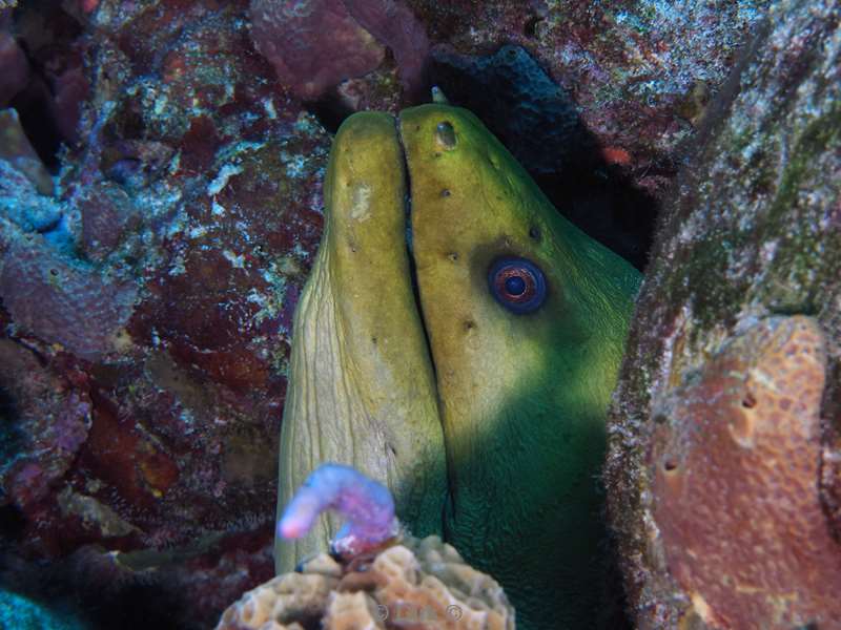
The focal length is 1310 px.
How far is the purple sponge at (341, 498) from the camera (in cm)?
25.7
